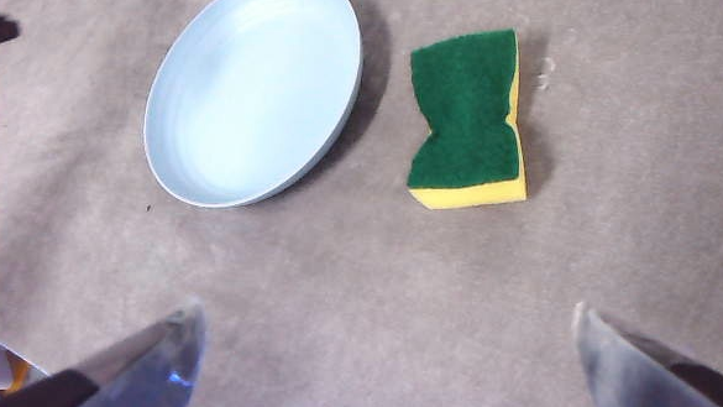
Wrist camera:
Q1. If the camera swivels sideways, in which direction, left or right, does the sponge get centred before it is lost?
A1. right

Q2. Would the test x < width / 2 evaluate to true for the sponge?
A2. no

